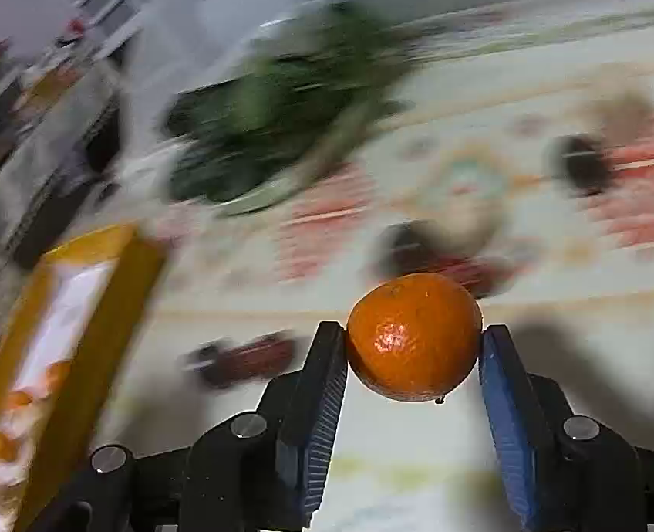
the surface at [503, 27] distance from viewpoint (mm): 288
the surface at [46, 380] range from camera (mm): 342
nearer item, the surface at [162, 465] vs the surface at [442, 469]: surface at [162, 465]
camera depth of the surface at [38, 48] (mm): 1650
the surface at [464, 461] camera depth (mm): 158
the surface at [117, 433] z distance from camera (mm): 290
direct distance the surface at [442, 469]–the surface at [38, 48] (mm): 2237
